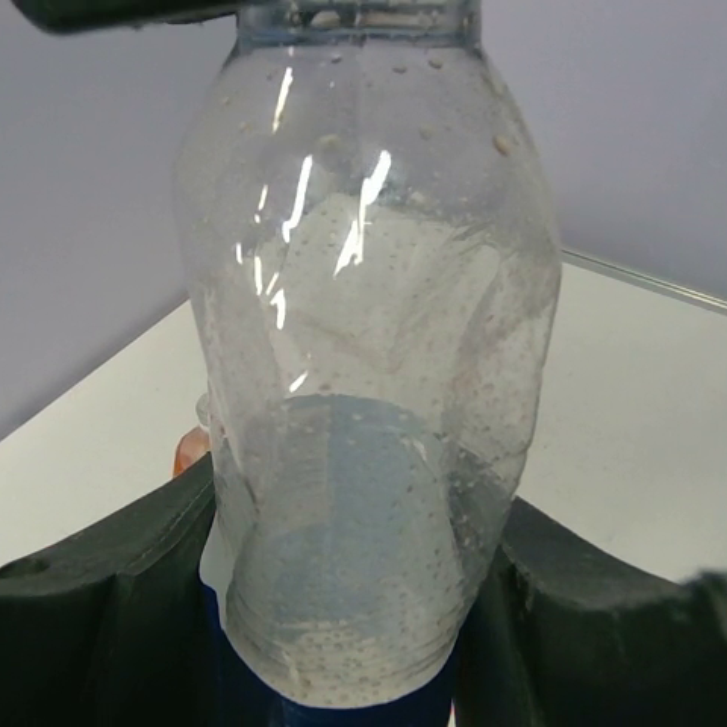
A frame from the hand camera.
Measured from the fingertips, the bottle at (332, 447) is 3.2 inches away.
